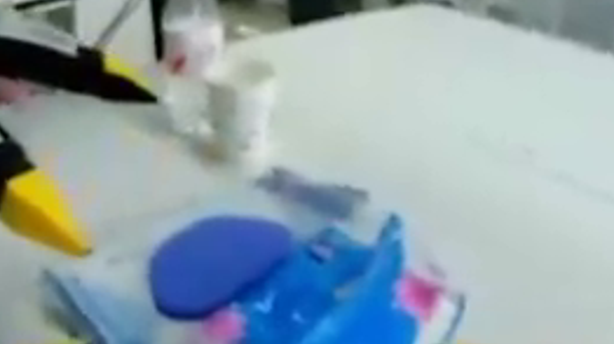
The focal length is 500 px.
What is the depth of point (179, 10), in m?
0.48
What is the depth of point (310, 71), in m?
0.69
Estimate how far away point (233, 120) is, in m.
0.43
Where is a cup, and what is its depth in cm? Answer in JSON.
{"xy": [249, 99], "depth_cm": 42.5}
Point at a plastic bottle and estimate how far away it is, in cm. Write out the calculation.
Pixel: (193, 19)
Opposite edges: (164, 44), (222, 46)
Apparent size = √((222 − 164)² + (46 − 44)²) = 58 px
Physical size ≈ 5.8 cm
Distance from the camera = focal length × physical size ÷ apparent size = 500 × 5.8 ÷ 58 = 50.0 cm
